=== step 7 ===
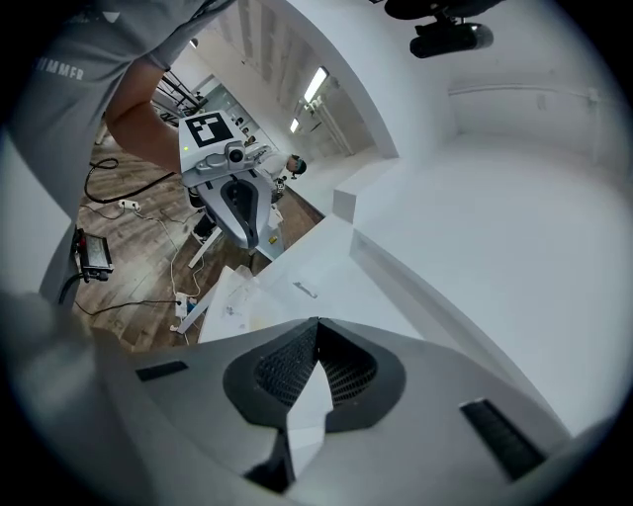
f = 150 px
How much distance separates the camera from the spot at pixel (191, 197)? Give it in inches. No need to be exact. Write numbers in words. Seven inches.
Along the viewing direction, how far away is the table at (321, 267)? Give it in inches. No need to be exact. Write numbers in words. Forty-two inches.
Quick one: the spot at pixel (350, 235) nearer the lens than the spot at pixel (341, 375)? Nope.
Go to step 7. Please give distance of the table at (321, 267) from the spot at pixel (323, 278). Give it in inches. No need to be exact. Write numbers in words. Three inches.
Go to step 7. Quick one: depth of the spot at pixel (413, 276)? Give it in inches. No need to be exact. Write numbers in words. Twenty-four inches.
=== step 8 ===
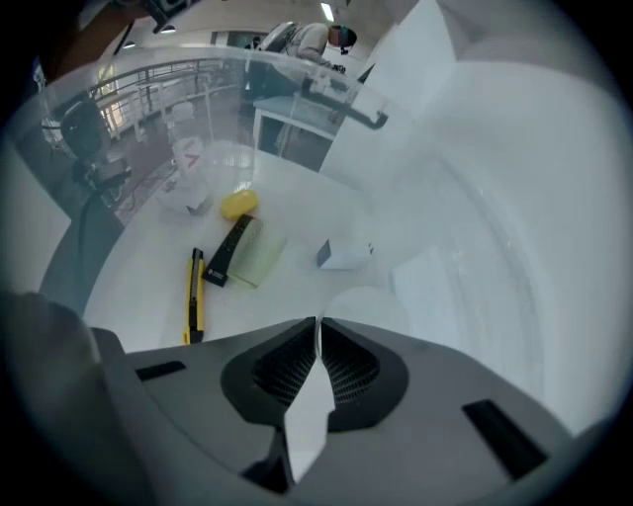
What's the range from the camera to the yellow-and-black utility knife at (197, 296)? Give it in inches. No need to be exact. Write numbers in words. Seven inches.
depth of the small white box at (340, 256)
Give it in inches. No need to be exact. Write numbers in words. Eleven inches.
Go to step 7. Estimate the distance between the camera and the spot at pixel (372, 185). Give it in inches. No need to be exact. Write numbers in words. Thirty-six inches.
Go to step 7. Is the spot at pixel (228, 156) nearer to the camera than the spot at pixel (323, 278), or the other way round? The spot at pixel (228, 156).
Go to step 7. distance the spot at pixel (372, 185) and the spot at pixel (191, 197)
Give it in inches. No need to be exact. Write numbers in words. Thirty-eight inches.
